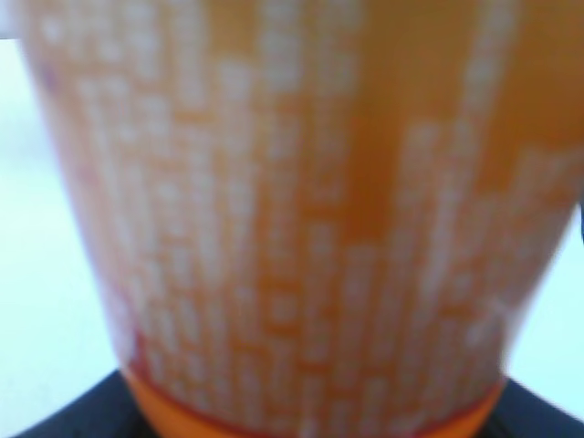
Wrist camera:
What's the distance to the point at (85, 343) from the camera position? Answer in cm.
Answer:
18.6cm
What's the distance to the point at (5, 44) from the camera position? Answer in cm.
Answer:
46.7cm
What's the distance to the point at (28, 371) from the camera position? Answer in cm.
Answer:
17.9cm
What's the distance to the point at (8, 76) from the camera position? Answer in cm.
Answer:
40.6cm
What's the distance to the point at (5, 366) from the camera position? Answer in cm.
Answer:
18.1cm
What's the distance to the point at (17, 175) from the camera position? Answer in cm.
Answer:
28.5cm
